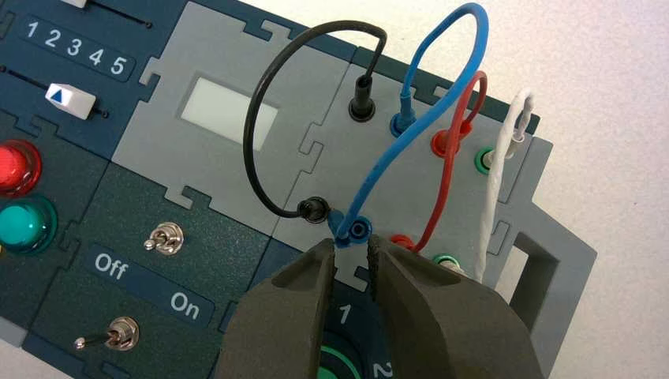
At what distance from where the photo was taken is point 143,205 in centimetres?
17.6

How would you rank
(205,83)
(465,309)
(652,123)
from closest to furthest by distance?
(465,309)
(205,83)
(652,123)

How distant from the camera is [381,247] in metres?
0.122

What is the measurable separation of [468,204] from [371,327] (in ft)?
0.246

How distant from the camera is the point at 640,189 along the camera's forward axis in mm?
236

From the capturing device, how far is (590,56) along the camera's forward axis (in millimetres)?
248

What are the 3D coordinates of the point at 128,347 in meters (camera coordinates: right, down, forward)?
(-0.103, 0.081, 0.168)

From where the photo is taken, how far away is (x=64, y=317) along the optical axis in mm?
174

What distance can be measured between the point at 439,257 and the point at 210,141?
130 mm

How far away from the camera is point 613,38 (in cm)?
24.8

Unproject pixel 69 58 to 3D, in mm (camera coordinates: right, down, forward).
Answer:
(-148, -74, 188)

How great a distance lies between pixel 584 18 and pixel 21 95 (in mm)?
378

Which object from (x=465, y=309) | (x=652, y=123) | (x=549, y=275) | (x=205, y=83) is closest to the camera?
(x=465, y=309)

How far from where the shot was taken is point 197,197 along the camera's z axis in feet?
0.570

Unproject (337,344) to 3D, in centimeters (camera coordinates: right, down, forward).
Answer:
(0.2, 7.2, 15.4)

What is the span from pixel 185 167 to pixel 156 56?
66mm

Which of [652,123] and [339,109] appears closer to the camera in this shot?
[339,109]

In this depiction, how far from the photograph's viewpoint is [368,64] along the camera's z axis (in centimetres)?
17.3

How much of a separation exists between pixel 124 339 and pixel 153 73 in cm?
13.9

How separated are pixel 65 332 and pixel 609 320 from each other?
335mm

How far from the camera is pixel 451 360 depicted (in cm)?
7.0

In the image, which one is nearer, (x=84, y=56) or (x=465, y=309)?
(x=465, y=309)

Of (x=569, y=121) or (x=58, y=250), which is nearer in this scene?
(x=58, y=250)
